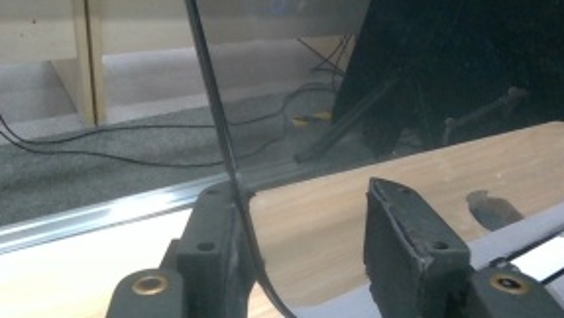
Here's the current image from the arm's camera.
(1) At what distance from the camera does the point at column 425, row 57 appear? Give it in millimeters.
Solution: Roughly 189 millimeters.
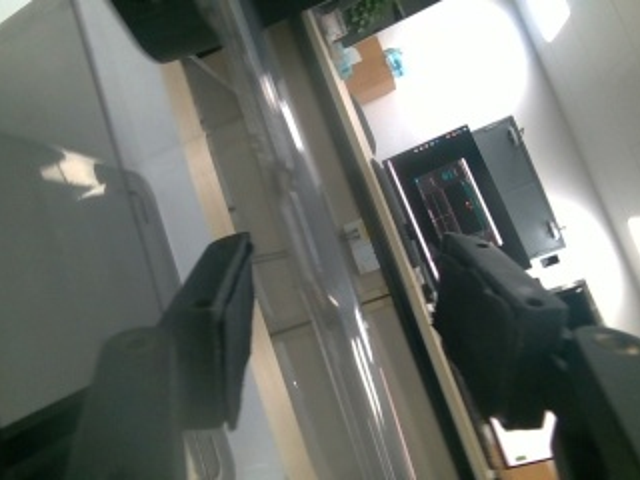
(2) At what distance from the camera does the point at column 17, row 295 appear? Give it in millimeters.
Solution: Roughly 184 millimeters.
